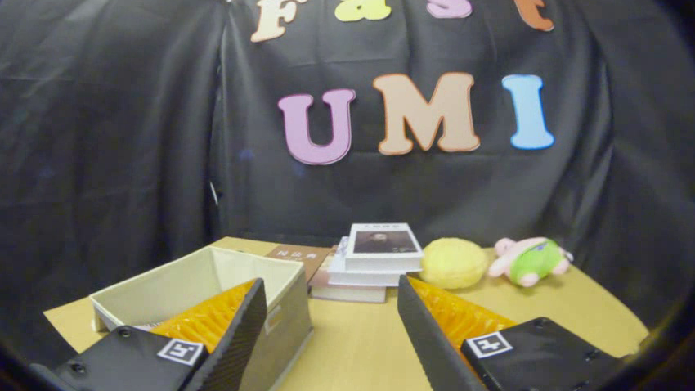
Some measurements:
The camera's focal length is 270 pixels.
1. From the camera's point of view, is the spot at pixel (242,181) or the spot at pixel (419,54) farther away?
the spot at pixel (242,181)
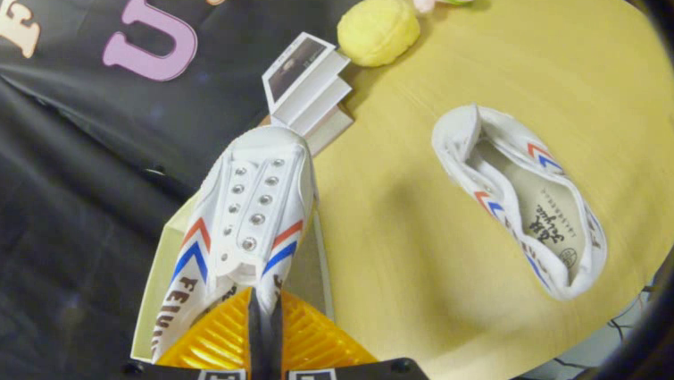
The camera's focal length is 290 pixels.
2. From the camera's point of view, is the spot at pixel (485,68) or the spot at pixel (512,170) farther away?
the spot at pixel (485,68)
